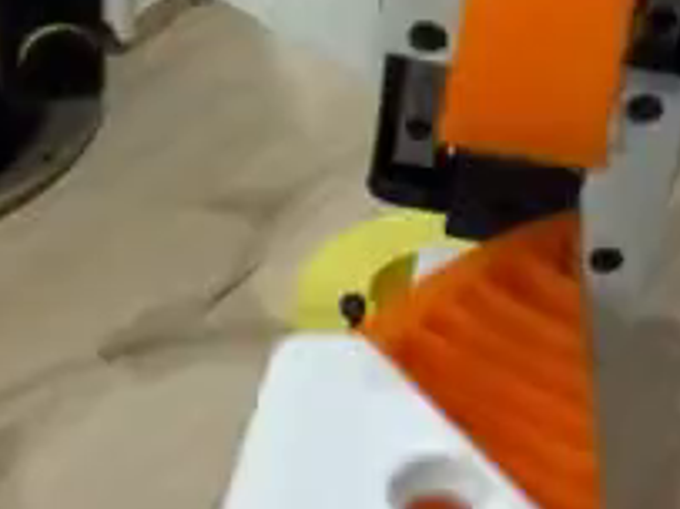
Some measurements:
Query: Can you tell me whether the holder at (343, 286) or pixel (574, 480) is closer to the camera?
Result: Pixel (574, 480).
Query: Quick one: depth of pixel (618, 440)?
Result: 375 mm.
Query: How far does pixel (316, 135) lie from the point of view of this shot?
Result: 536 mm.
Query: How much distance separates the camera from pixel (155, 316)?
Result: 458 mm.
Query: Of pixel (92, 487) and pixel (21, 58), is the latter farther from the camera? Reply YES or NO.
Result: NO.
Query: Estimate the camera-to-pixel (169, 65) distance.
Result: 604 mm.
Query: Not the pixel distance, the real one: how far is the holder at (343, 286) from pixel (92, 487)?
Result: 100 mm.
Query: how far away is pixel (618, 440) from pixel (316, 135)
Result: 217 mm.
